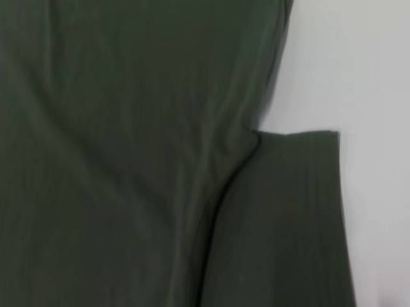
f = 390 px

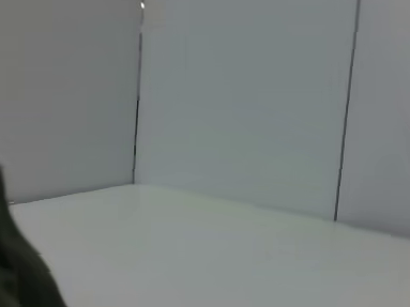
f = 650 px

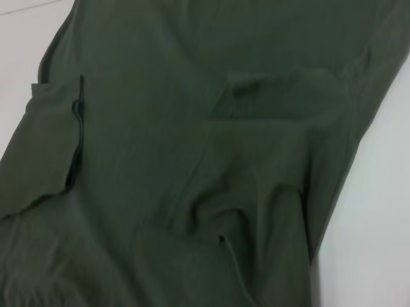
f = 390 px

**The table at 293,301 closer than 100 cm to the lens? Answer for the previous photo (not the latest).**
yes

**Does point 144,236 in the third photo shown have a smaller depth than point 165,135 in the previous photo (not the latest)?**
yes

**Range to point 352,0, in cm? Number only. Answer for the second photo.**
96.5

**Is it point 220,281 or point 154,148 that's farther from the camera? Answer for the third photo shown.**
point 154,148

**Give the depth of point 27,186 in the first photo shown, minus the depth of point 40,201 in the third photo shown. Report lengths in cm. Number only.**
-10.6

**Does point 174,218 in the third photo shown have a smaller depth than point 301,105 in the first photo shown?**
no

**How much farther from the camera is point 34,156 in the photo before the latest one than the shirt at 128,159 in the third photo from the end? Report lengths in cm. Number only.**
68.6

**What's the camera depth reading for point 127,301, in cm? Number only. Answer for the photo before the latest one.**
58.6

